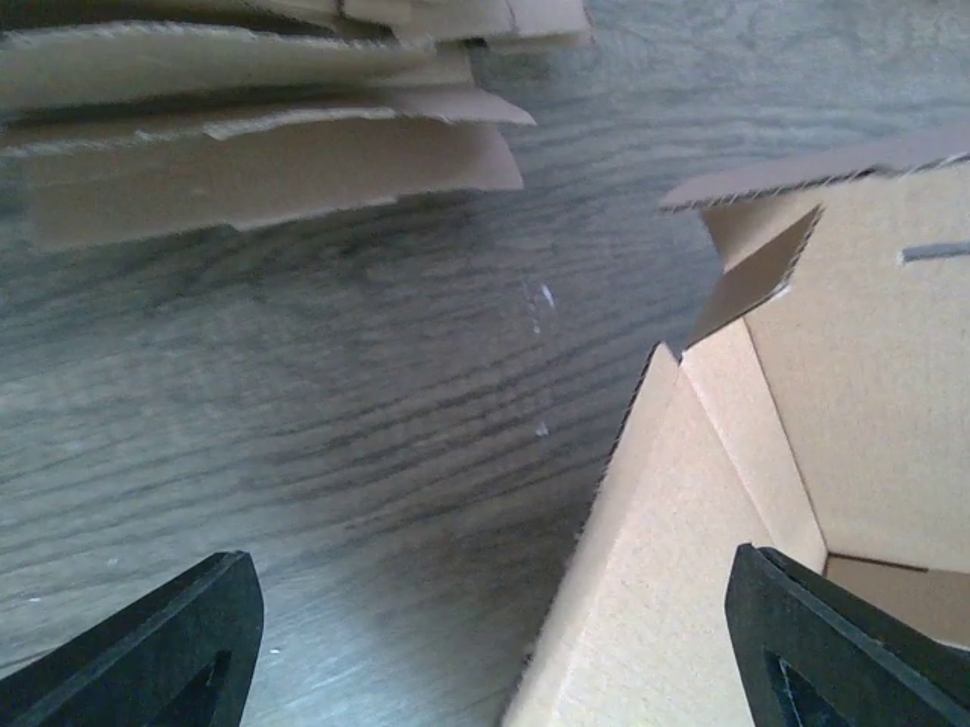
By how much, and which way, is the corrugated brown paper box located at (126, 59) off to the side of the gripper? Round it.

10 centimetres to the left.

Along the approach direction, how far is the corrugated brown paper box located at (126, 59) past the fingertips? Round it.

Around 11 centimetres forward.

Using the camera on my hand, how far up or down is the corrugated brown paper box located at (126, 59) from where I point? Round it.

That's 8 centimetres up, gripper frame.

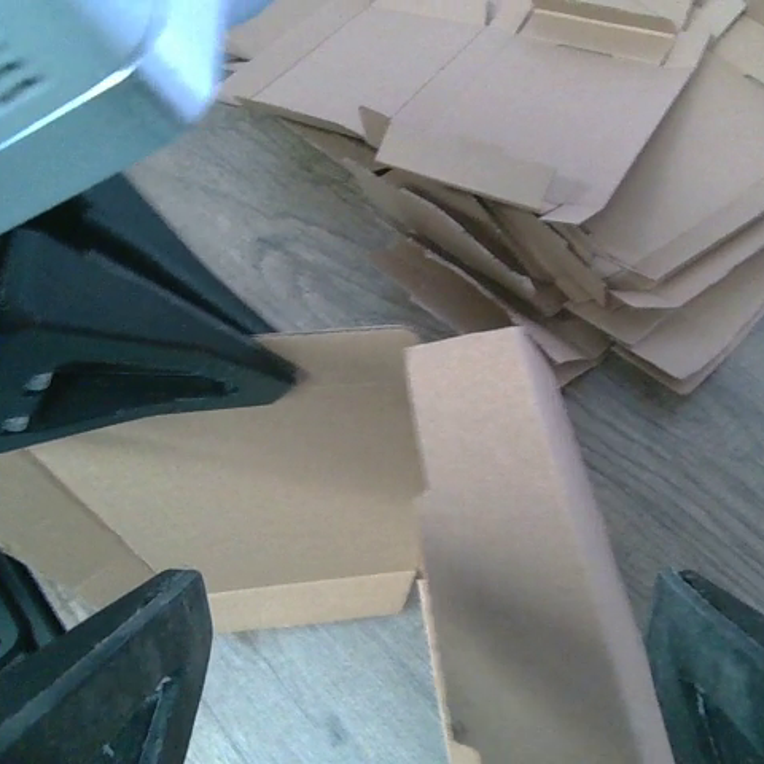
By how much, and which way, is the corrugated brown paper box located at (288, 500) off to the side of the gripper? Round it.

5 centimetres to the left.

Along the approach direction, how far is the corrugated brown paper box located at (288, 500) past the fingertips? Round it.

Around 12 centimetres forward.

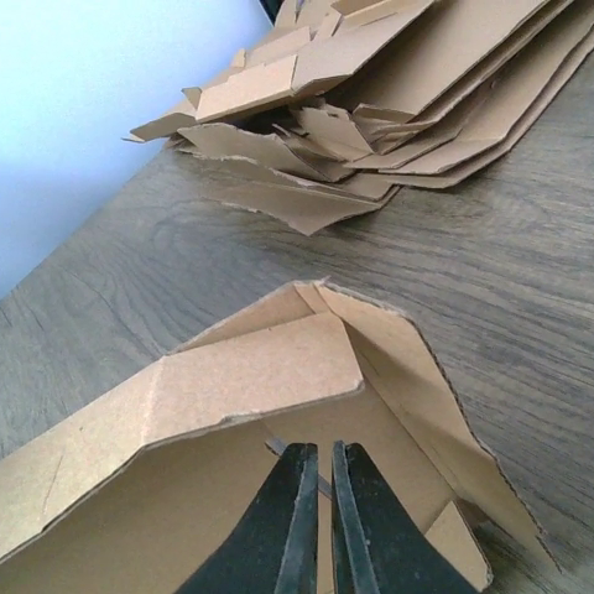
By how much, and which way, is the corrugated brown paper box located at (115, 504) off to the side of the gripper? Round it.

5 centimetres to the left.

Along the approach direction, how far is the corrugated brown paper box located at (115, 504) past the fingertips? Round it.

Around 1 centimetre forward.

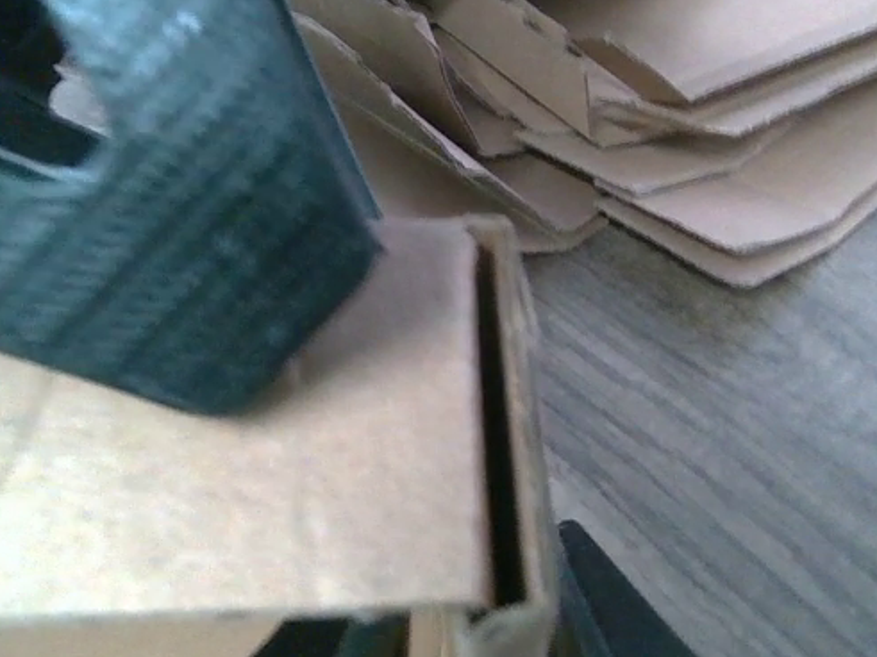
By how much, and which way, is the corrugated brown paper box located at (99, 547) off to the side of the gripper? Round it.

3 centimetres to the left.

